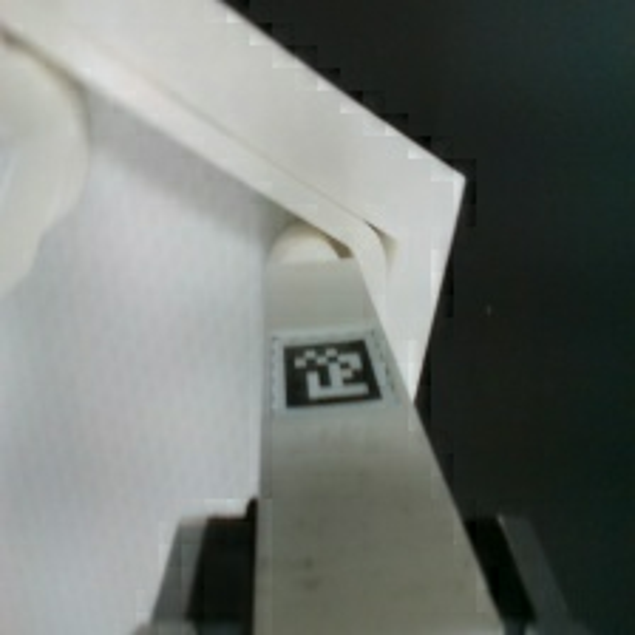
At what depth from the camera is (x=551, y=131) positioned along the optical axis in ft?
0.652

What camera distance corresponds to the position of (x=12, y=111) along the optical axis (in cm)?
11.6

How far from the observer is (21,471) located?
0.595 ft

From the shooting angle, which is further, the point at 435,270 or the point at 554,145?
the point at 554,145

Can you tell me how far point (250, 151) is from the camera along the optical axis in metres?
0.152

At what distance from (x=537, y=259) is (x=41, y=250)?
20.9 centimetres

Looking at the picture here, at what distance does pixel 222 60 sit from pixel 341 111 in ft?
0.133

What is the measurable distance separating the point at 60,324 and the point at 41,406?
0.070 feet

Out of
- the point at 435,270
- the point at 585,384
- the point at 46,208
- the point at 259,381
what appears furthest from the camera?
the point at 585,384

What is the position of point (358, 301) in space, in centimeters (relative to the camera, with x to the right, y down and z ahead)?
(1.0, -0.2, 11.8)

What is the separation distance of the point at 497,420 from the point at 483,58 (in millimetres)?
95

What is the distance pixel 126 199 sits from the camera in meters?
0.172

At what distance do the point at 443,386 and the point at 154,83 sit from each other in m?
0.142

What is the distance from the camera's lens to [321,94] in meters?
0.152

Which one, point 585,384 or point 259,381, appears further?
point 585,384

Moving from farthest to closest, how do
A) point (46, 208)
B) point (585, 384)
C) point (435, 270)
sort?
point (585, 384) > point (435, 270) > point (46, 208)

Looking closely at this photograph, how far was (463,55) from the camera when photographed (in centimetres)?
18.7

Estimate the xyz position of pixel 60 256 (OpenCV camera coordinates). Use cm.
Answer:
(-9.9, -1.2, 17.1)

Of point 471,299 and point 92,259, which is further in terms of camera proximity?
point 471,299

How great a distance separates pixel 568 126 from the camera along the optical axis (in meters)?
0.199

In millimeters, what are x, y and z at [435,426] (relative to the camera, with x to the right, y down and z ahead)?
(53, 30, 212)

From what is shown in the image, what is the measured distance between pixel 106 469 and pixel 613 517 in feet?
0.819

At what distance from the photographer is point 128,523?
19.2cm
